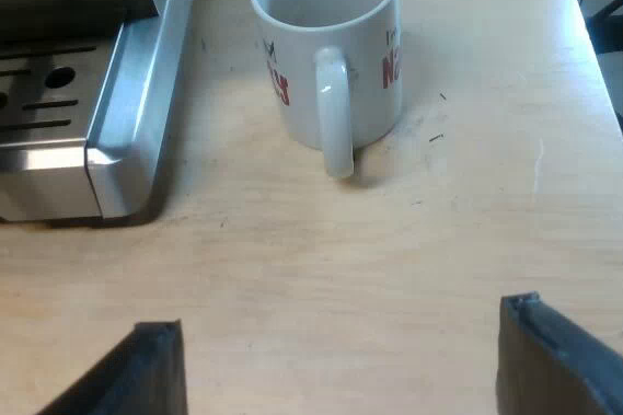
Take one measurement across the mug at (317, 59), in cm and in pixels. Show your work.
Actual span ≈ 7.7 cm
Edges: (266, 61), (399, 57)
Apparent span = sqrt((399 - 266)^2 + (61 - 57)^2) = 133 px
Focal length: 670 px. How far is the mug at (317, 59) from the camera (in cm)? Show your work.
Depth = focal length * actual span / apparent span = 670 * 7.7 / 133 = 38.8 cm
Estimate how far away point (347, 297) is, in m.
0.355
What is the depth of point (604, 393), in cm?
8.2
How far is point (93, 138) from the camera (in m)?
0.368
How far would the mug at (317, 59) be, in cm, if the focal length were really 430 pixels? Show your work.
Depth = focal length * actual span / apparent span = 430 * 7.7 / 133 = 24.9 cm
